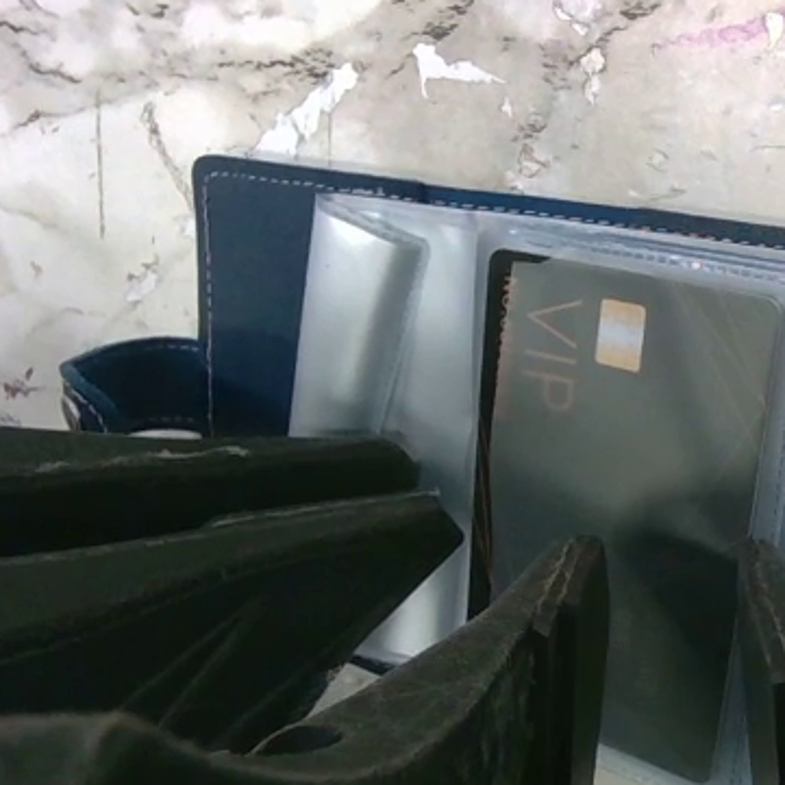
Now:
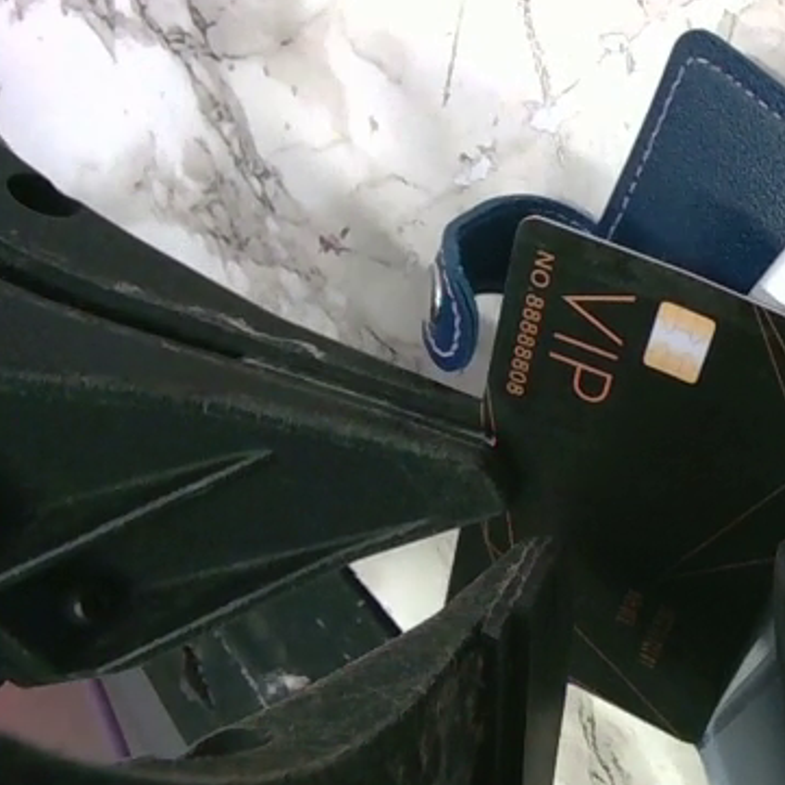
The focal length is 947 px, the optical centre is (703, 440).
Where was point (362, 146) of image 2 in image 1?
[29, 291]
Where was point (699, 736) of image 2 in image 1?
hidden
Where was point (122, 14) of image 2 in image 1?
out of view
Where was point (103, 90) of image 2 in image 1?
out of view
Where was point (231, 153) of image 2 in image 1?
out of view
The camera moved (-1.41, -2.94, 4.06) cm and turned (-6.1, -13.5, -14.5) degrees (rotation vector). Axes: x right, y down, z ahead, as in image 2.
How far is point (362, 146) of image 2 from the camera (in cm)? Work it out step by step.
Match in image 1: (29, 291)
Lens distortion: too large to triangulate
Depth ~ 21.7 cm
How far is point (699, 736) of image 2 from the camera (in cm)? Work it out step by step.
Match in image 1: hidden, so can't triangulate
Depth ~ 16.4 cm
